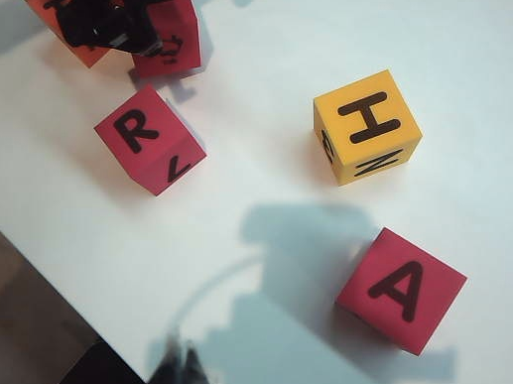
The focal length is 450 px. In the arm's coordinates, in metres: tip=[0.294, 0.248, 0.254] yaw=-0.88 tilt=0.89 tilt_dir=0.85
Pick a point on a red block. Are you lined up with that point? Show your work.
Red block: pixel (150, 140)
Where the gripper would land if lowered straight down: (276, 346)
Error right in the picture: about -0.080 m
Error up in the picture: about 0.130 m
Picture right, in the arm's axes = (cos(yaw), sin(yaw)) = (cos(-0.88), sin(-0.88)) = (0.637, -0.771)
Picture up, in the arm's axes = (-sin(yaw), cos(yaw)) = (0.771, 0.637)
Move = error right * picture right + error up * picture up = -0.080 * (0.637, -0.771) + 0.130 * (0.771, 0.637) = (0.049, 0.144) m
Goal = tip + move = (0.294, 0.248) + (0.049, 0.144) = (0.343, 0.392) m
Distance to move = sqrt(0.049^2 + 0.144^2) = 0.152 m
Lined up (within 0.02 m)? 0.152 >= 0.02, so no
